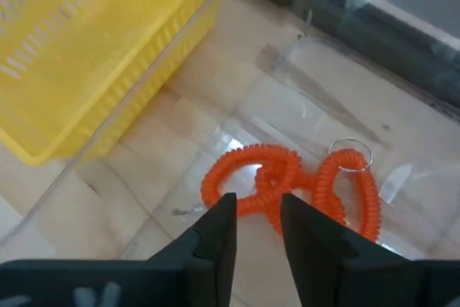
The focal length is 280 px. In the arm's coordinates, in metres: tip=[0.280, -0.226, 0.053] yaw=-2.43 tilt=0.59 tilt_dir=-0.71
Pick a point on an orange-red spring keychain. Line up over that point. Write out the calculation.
Orange-red spring keychain: at (281, 176)
Where the gripper would land: (261, 207)
Gap right in the image ≈ 0.013 m
Gap up in the image ≈ 0.018 m
Image right, in the arm's axes = (cos(yaw), sin(yaw)) = (cos(-2.43), sin(-2.43)) = (-0.757, -0.653)
Image up, in the arm's axes = (-sin(yaw), cos(yaw)) = (0.653, -0.757)
Move = gap right * image right + gap up * image up = 0.013 * (-0.757, -0.653) + 0.018 * (0.653, -0.757) = (0.002, -0.022) m
Goal = tip + move = (0.280, -0.226) + (0.002, -0.022) = (0.282, -0.248) m
Length of the move = sqrt(0.002^2 + (-0.022)^2) = 0.022 m
Lined up before moving (within 0.02 m)? 0.022 >= 0.02, so no
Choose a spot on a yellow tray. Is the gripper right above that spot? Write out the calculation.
Yellow tray: at (56, 55)
Where the gripper would land: (261, 207)
Gap right in the image ≈ -0.151 m
Gap up in the image ≈ 0.111 m
Image right, in the arm's axes = (cos(yaw), sin(yaw)) = (cos(-2.43), sin(-2.43)) = (-0.757, -0.653)
Image up, in the arm's axes = (-sin(yaw), cos(yaw)) = (0.653, -0.757)
Move = gap right * image right + gap up * image up = -0.151 * (-0.757, -0.653) + 0.111 * (0.653, -0.757) = (0.187, 0.015) m
Goal = tip + move = (0.280, -0.226) + (0.187, 0.015) = (0.467, -0.211) m
Length of the move = sqrt(0.187^2 + 0.015^2) = 0.188 m
Lined up (within 0.02 m)? 0.188 >= 0.02, so no
